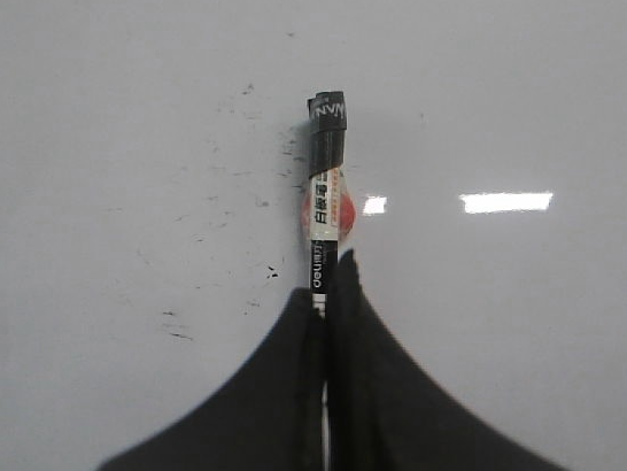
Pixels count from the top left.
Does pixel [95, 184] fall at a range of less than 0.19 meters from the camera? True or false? false
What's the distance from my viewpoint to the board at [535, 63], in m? The board at [535, 63] sits about 0.327 meters away.
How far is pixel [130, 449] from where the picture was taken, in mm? Maybe 64 millimeters.
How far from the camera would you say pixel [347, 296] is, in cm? That's 11.2 centimeters.
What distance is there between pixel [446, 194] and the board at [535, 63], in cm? It comes to 9.5 centimeters.
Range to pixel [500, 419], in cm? I'd estimate 32.2 centimeters.
